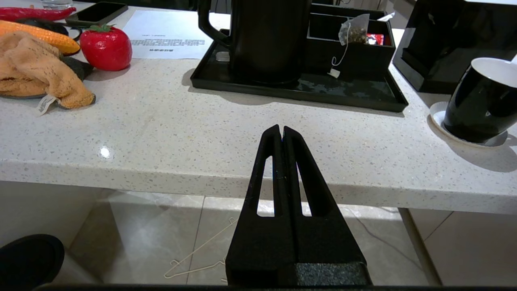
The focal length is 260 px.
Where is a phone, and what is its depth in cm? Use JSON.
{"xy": [103, 11], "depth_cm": 64.6}
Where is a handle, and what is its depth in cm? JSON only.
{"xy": [207, 28], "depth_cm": 42.4}
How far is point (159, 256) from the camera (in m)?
1.052
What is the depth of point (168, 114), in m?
0.369
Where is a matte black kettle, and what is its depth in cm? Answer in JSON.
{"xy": [264, 43], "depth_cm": 41.2}
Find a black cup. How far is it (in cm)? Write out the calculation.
Pixel: (482, 107)
Edge pixels: (480, 57), (480, 142)
Span in pixels = 142 - 57 = 85 px
Real span: about 11.9 cm
Distance from the camera = focal length * real span / span in pixels = 260 * 11.9 / 85 = 36.4 cm
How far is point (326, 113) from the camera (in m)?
0.408
